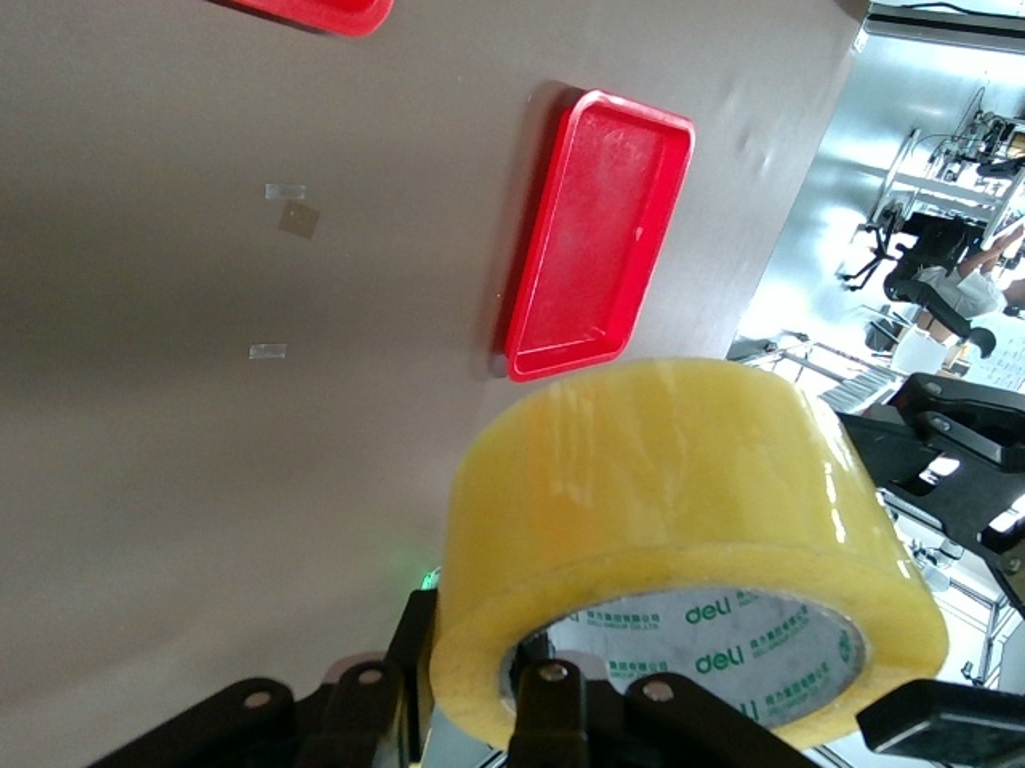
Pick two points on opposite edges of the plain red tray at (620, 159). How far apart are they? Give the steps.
Real span ~ 33.1 cm
Edge pixels: (551, 373), (637, 104)
Span in pixels = sqrt((637 - 551)**2 + (373 - 104)**2) = 282 px
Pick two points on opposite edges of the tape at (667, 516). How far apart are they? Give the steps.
Real span ~ 8.8 cm
Edge pixels: (446, 552), (909, 555)
Span in pixels = sqrt((909 - 446)**2 + (555 - 552)**2) = 463 px
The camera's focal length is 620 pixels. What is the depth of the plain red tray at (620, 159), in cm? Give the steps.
Depth = focal length * real span / span in pixels = 620 * 33.1 / 282 = 72.8 cm
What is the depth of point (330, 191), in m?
0.488
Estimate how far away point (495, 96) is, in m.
0.566
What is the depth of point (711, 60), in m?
0.798
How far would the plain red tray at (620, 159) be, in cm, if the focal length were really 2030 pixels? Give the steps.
Depth = focal length * real span / span in pixels = 2030 * 33.1 / 282 = 238.3 cm
